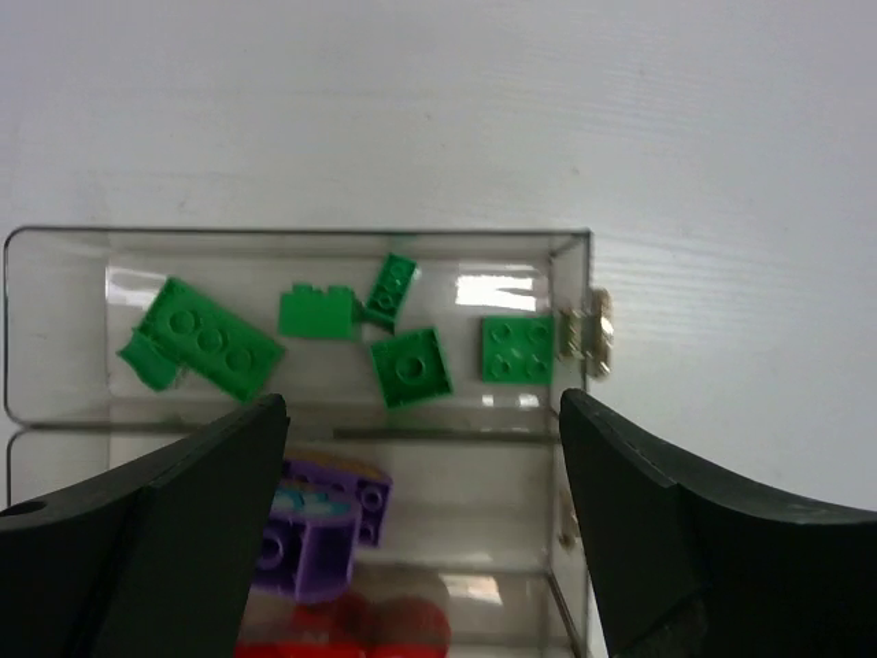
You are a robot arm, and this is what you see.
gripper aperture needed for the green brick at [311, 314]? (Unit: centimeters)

2.0 centimeters.

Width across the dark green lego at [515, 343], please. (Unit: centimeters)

3.2 centimeters.

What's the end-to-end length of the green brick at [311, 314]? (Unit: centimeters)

3.5 centimeters.

